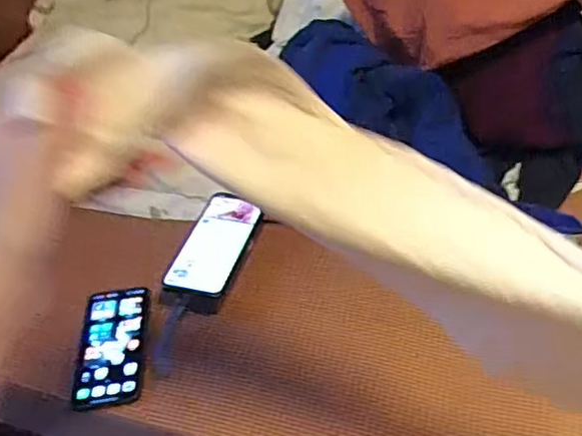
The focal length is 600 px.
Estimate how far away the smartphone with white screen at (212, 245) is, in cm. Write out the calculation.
Edge pixels: (241, 198), (190, 291)
True span ≈ 13.3 cm
Span in the image = √((241 - 190)² + (291 - 198)²) = 106 px
Distance from the camera = focal length × true span / span in the image = 600 × 13.3 / 106 = 75.3 cm
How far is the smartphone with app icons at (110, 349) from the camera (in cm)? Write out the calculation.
Edge pixels: (118, 289), (103, 407)
True span ≈ 13.7 cm
Span in the image = √((118 - 103)² + (407 - 289)²) = 119 px
Distance from the camera = focal length × true span / span in the image = 600 × 13.7 / 119 = 69.1 cm
